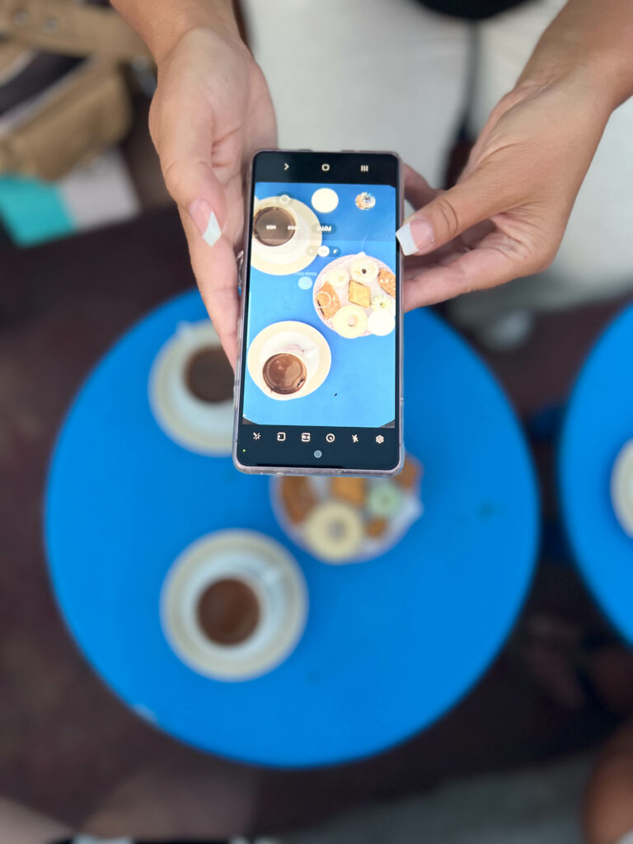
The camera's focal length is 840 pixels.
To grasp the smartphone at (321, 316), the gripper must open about 7.9 cm.
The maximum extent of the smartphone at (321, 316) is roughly 16.0 cm.
